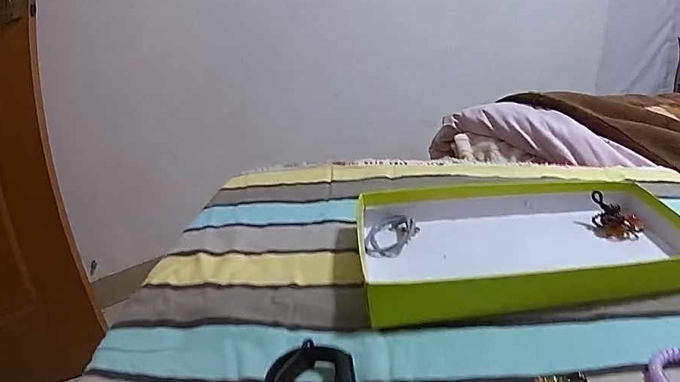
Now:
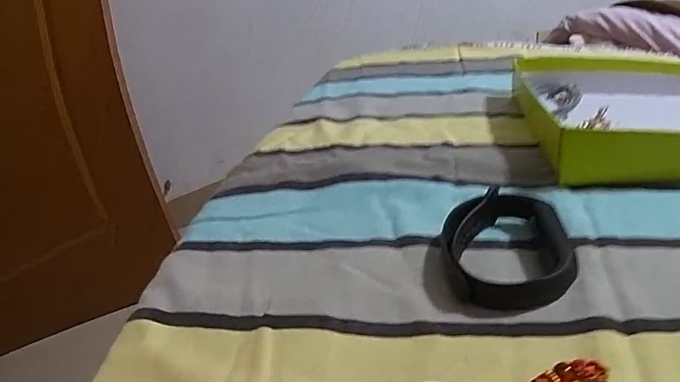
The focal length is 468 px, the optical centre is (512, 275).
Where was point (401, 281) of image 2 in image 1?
out of view
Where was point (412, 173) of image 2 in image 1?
[258, 319]
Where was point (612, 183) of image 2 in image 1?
[420, 323]
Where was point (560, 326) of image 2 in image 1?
out of view
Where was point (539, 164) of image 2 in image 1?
[362, 306]
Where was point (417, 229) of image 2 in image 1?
[254, 372]
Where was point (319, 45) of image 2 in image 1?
[235, 133]
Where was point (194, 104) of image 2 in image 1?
[119, 187]
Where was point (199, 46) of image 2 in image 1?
[124, 130]
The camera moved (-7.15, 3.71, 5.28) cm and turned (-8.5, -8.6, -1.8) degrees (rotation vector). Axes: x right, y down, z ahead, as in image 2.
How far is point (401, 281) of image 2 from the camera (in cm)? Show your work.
Same point in image 1: out of view, so can't triangulate
Depth ~ 19.3 cm
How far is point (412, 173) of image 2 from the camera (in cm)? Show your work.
Same point in image 1: (258, 319)
Lens distortion: too large to triangulate
Depth ~ 25.7 cm
